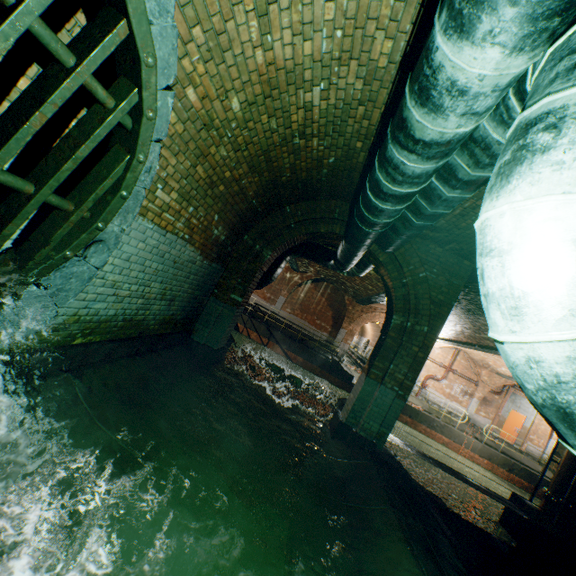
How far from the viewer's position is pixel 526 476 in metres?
17.0

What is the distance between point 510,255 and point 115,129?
251 centimetres

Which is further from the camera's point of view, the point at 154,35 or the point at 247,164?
the point at 247,164

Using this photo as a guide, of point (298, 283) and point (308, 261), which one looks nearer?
point (308, 261)

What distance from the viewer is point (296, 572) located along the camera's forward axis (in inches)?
104

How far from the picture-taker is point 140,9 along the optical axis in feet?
4.80

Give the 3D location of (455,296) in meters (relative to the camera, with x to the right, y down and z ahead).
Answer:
(3.56, 0.18, 6.11)

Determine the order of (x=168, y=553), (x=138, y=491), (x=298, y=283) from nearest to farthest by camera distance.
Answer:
(x=168, y=553), (x=138, y=491), (x=298, y=283)

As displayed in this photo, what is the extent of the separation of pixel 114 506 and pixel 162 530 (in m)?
0.47

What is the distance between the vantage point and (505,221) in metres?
1.20

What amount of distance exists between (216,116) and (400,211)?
252cm

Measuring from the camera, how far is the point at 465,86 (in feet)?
5.54

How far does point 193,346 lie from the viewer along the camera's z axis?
627 centimetres

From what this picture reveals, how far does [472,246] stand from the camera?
17.9 ft

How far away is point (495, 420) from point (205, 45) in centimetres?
2503

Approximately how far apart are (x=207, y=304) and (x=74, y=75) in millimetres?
5197

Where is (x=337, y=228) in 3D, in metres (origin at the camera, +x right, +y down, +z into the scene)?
(1.12, -1.35, 6.47)

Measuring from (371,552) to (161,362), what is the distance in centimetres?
387

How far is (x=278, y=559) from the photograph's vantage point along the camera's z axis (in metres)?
2.84

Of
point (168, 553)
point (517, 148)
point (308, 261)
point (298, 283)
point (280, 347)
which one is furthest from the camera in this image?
point (298, 283)

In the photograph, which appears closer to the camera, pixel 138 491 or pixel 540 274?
pixel 540 274

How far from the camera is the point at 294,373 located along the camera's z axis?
1872 centimetres

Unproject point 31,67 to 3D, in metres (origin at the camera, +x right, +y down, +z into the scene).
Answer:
(-1.54, -1.33, 1.73)
